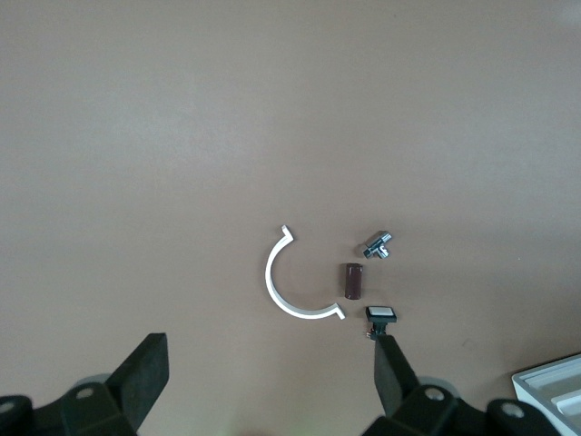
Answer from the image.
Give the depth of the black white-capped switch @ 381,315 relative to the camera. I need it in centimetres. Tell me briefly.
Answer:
The range from the camera to the black white-capped switch @ 381,315 is 63.4 cm.
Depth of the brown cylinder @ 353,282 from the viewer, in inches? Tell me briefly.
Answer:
The estimated depth of the brown cylinder @ 353,282 from the camera is 24.6 in.
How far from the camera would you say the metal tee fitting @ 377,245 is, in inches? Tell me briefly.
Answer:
The metal tee fitting @ 377,245 appears at a camera distance of 24.6 in.
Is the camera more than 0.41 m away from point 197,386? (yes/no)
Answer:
yes
